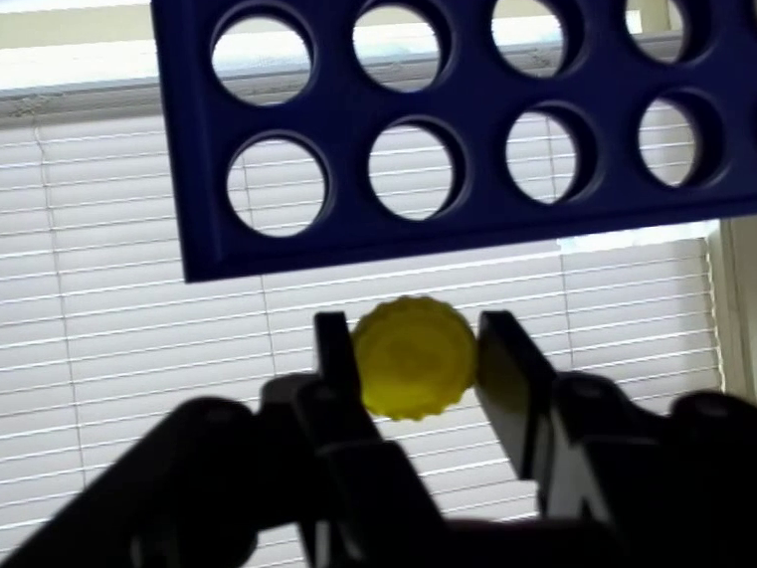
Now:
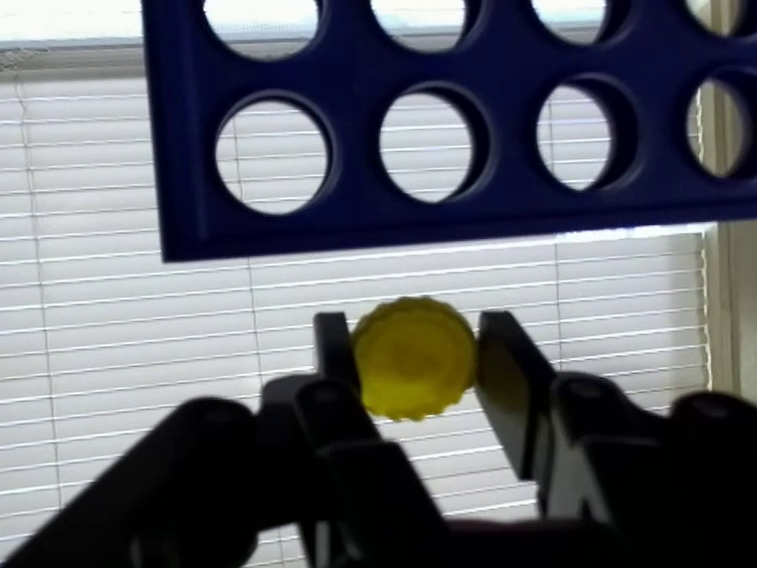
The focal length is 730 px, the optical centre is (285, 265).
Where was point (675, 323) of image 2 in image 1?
[685, 327]
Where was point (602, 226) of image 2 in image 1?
[572, 233]
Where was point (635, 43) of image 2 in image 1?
[588, 72]
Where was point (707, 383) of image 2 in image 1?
[721, 384]
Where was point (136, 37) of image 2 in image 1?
[145, 79]
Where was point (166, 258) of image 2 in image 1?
[186, 279]
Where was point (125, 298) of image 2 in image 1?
[145, 328]
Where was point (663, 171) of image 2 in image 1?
[621, 183]
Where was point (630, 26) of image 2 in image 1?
[583, 58]
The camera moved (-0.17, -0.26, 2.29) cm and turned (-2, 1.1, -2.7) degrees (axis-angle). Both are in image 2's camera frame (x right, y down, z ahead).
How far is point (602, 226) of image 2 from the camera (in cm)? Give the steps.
Same point in image 1: (572, 233)
Lens distortion: small
Corrected for the turn = (572, 233) rotated by (2, -1.1, 2.7) degrees = (558, 221)
Shift in x = 558 − 602 = -44 px
Pixels from centre = 558 − 285 = 273 px
Depth = (focal length × move right − pixels from centre × move ahead) ÷ shift = (730 × (-0.17) − 273 × 2.29) ÷ (-44) = (-124.1 − 625.17) ÷ (-44) = -749.27 ÷ (-44) = 17.0 cm
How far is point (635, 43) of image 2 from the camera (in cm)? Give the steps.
Same point in image 1: (588, 72)
Lens distortion: small
Corrected for the turn = (588, 72) rotated by (2, -1.1, 2.7) degrees = (584, 60)
Shift in x = 584 − 635 = -51 px
Pixels from centre = 584 − 285 = 299 px
Depth = (focal length × move right − pixels from centre × move ahead) ÷ shift = (730 × (-0.17) − 299 × 2.29) ÷ (-51) = (-124.1 − 684.71) ÷ (-51) = -808.81 ÷ (-51) = 15.9 cm
